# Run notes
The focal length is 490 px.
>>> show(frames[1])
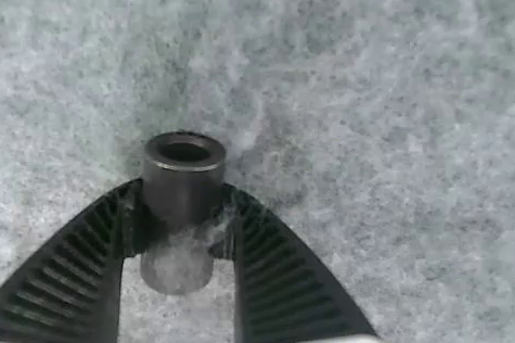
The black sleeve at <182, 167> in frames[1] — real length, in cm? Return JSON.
{"value_cm": 3.9}
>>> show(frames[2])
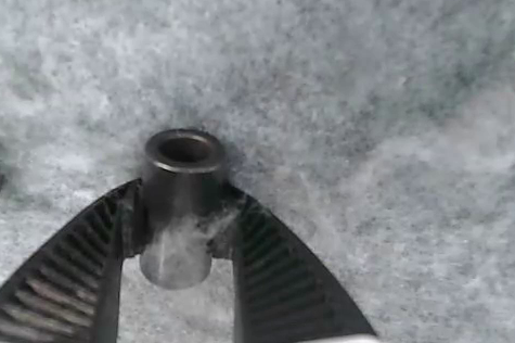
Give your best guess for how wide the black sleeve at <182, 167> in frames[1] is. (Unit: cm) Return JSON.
{"value_cm": 1.8}
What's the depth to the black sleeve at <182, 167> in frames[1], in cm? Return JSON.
{"value_cm": 10.2}
